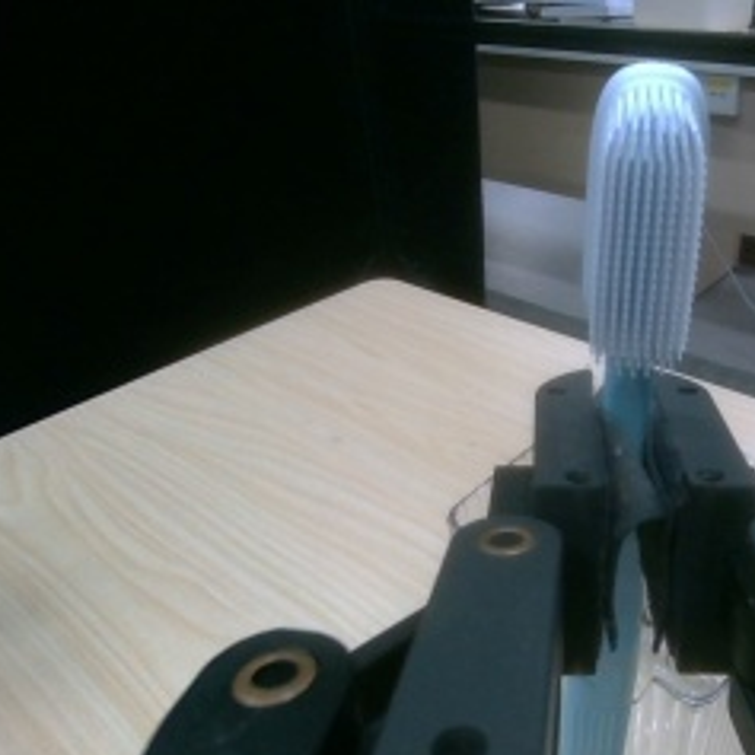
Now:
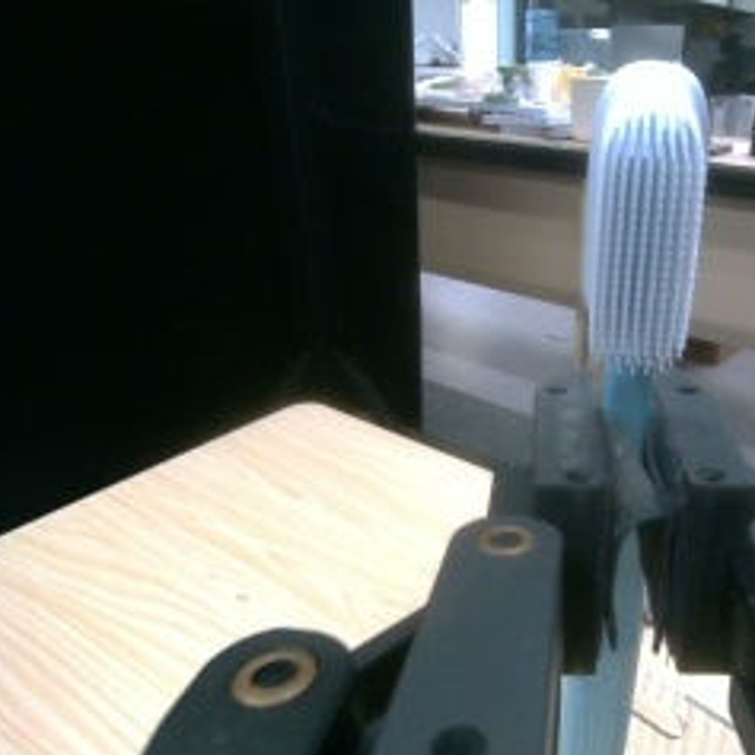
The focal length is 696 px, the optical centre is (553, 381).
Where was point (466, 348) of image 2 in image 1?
[527, 258]
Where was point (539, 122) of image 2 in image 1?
[600, 12]
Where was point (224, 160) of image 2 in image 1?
[286, 58]
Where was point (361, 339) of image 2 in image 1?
[425, 241]
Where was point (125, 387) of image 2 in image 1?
[205, 286]
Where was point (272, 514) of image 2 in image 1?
[357, 372]
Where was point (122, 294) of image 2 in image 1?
[197, 194]
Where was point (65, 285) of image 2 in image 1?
[144, 184]
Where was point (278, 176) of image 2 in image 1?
[339, 74]
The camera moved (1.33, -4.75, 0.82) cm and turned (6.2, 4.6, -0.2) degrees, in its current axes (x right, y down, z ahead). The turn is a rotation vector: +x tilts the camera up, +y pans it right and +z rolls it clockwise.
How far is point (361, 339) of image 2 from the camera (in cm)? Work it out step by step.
Same point in image 1: (425, 241)
Lens distortion: small
Without the rotation = (425, 241) rotated by (-6.2, -4.6, 0.2) degrees = (369, 316)
Shift in y = 316 - 339 = -23 px
Pixels from centre = 316 - 381 = -65 px
Depth = (focal length * move down - pixels from centre * move ahead) / shift = (696 * (-4.75) - (-65) * 0.82) / (-23) = (-3306 - (-53.3)) / (-23) = -3252.7 / (-23) = 141.4 cm
